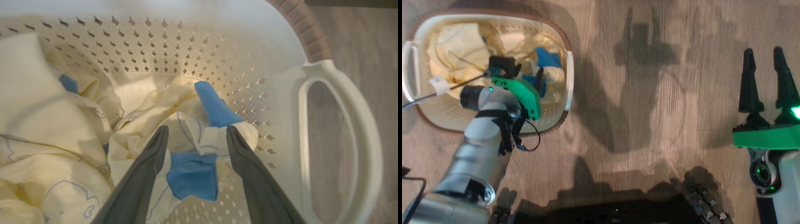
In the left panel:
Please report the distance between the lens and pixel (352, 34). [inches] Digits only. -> 12.6
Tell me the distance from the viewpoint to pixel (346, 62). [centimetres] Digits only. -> 31.0
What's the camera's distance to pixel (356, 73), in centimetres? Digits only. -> 31.7
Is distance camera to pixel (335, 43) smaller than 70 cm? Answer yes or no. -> Yes
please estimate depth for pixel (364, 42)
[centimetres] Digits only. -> 33.1
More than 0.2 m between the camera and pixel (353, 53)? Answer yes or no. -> Yes
